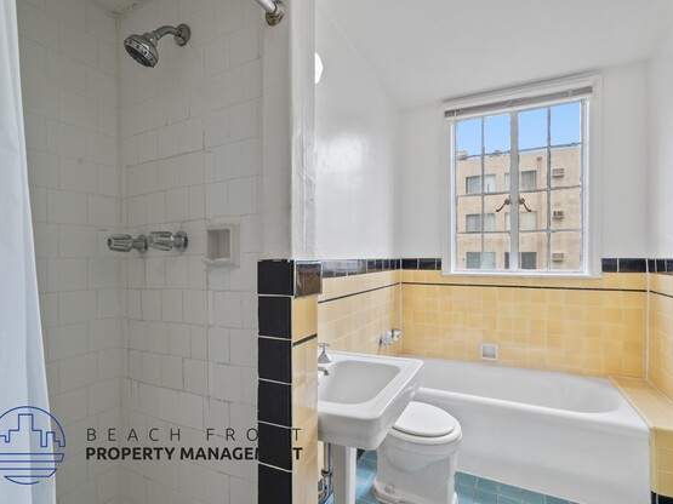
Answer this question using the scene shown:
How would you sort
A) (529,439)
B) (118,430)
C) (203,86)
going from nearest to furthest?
(203,86)
(118,430)
(529,439)

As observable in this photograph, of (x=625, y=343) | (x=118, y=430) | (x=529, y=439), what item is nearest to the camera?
(x=118, y=430)

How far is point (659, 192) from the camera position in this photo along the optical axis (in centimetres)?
190

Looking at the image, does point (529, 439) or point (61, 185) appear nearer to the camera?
point (61, 185)

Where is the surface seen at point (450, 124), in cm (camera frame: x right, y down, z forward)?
(92, -103, 264)

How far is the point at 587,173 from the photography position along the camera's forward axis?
7.35 ft

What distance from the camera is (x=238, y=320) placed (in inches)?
42.5

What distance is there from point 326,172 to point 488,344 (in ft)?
5.93

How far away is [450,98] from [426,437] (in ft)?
7.85

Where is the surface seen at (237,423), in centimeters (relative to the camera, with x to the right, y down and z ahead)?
(-31, 55, 108)

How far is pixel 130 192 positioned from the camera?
1.37 meters

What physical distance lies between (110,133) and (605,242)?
287 centimetres

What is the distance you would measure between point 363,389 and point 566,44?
2.28 metres

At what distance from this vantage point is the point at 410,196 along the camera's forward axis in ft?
9.11

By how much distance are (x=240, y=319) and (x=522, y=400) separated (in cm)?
220

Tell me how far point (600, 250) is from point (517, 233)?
53 centimetres

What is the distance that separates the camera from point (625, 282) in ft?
6.91

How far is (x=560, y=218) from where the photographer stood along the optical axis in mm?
2370

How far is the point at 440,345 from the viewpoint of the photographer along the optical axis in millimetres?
2642

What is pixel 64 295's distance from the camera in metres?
1.27

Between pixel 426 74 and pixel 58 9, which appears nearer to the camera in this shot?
pixel 58 9

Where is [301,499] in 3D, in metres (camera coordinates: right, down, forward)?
(-0.10, 0.75, 1.01)
